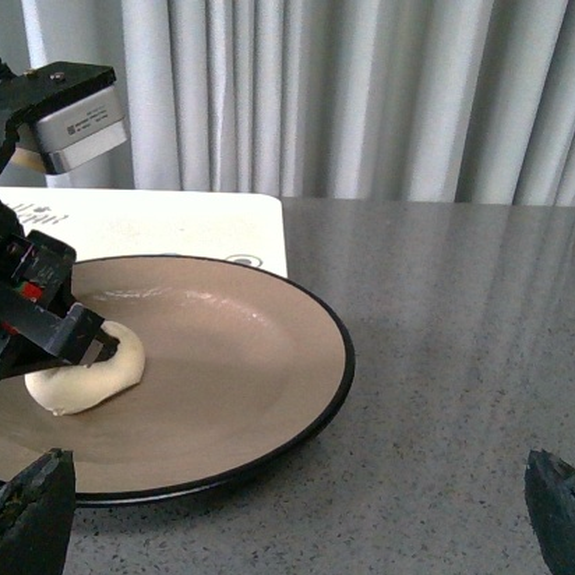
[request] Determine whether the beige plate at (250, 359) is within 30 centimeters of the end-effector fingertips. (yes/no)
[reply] yes
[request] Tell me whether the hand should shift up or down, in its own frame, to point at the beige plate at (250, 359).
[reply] down
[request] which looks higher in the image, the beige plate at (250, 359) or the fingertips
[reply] the beige plate at (250, 359)
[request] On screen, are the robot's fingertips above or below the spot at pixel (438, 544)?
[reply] above
